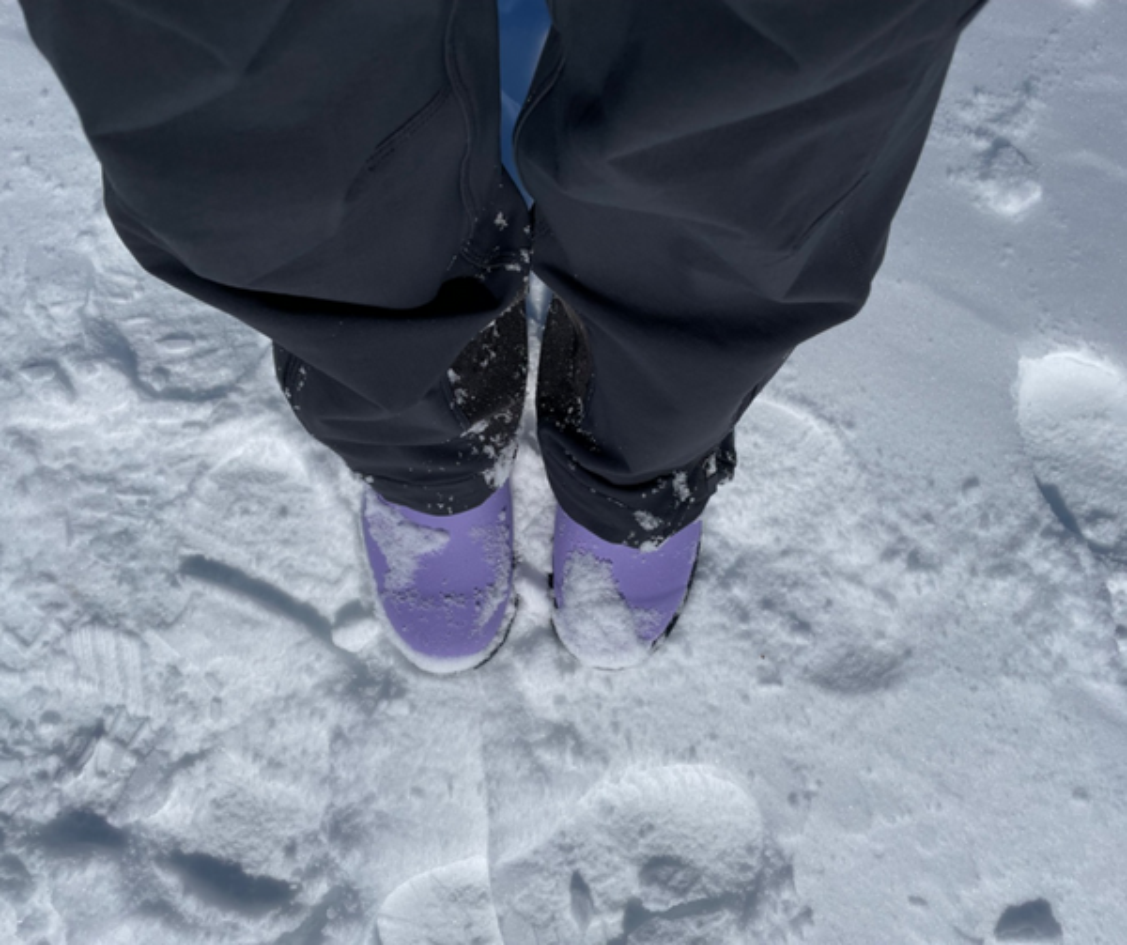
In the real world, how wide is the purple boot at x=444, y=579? 0.115 m
